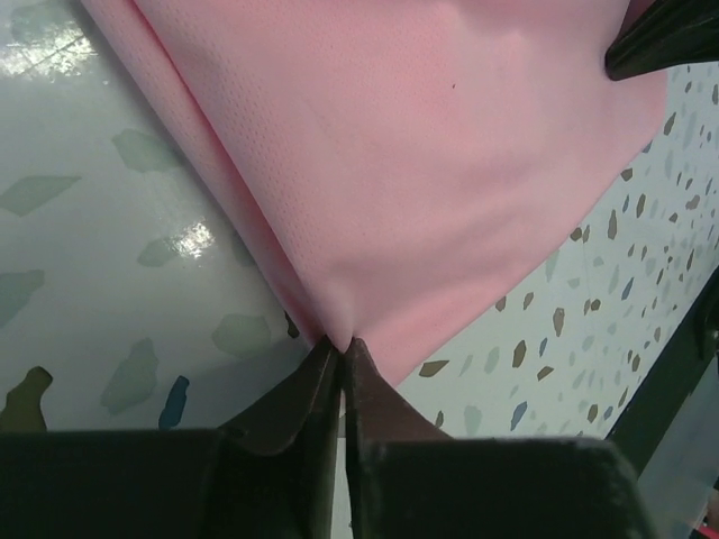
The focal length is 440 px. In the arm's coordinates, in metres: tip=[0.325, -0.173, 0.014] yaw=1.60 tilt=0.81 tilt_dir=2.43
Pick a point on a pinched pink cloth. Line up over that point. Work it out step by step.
Pinched pink cloth: at (400, 152)
Where the gripper would land: (332, 338)
Offset right in the image ≈ 0.020 m
Offset up in the image ≈ 0.062 m
Image right, in the arm's axes = (cos(yaw), sin(yaw)) = (cos(1.60), sin(1.60)) = (-0.029, 1.000)
Image up, in the arm's axes = (-sin(yaw), cos(yaw)) = (-1.000, -0.029)
Move = offset right · image right + offset up · image up = 0.020 · (-0.029, 1.000) + 0.062 · (-1.000, -0.029) = (-0.063, 0.018) m
New position = tip + move = (0.325, -0.173) + (-0.063, 0.018) = (0.262, -0.155) m
Distance to move = √((-0.063)² + 0.018²) = 0.066 m
Lined up before moving (within 0.02 m)? 0.066 ≥ 0.02, so no
